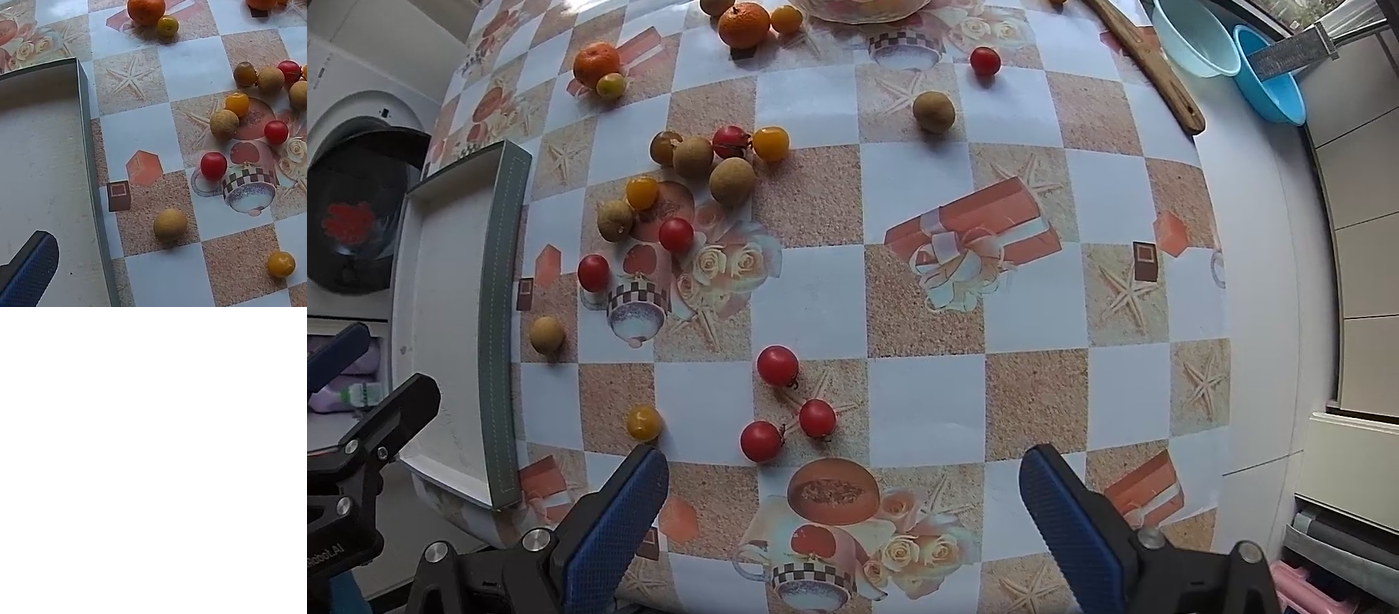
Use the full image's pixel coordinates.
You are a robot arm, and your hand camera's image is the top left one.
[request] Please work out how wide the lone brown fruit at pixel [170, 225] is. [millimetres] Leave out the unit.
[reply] 28
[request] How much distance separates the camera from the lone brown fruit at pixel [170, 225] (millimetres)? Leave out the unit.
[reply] 230
